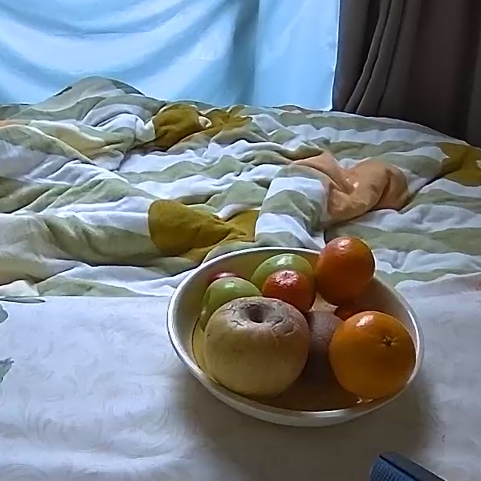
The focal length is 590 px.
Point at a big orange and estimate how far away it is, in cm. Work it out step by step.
Location: (370, 346)
Edge pixels: (356, 314), (386, 395)
Size in pixels = √((386 - 356)² + (395 - 314)²) = 86 px
Actual size ≈ 5.6 cm
Distance from the camera = focal length · actual size / size in pixels = 590 · 5.6 / 86 = 38.4 cm
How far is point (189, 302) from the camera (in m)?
0.468
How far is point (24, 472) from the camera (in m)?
0.367
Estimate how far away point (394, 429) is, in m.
0.397
